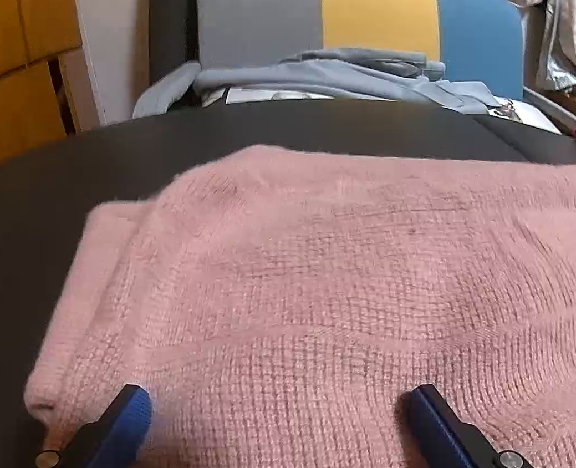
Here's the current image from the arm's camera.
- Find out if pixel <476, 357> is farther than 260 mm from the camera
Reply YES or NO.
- NO
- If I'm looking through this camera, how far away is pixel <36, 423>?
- I'd estimate 101 mm.
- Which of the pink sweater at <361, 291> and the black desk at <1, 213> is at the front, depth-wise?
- The pink sweater is the nearer one.
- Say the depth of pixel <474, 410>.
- It's 93 mm away.
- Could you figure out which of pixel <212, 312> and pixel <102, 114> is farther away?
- Looks like pixel <102, 114>.
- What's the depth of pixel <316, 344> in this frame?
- Approximately 112 mm.
